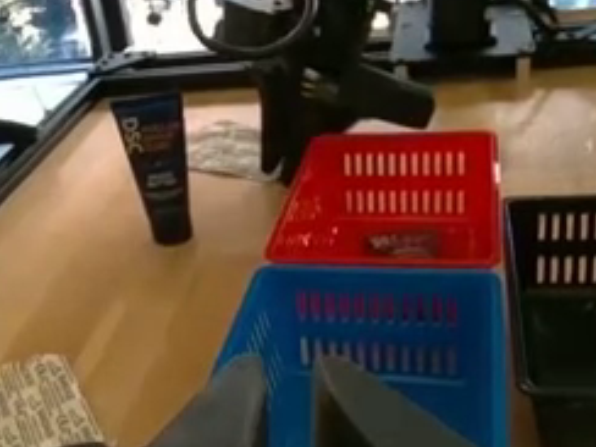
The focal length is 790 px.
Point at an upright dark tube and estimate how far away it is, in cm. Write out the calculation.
Position in the image: (150, 172)
Opposite edges: (145, 97), (166, 244)
Size in the image = √((166 − 145)² + (244 − 97)²) = 148 px
Actual size ≈ 10.3 cm
Distance = focal length × actual size / size in the image = 790 × 10.3 / 148 = 55.0 cm
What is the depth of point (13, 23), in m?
3.472
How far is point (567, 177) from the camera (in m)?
0.540
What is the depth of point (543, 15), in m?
0.749
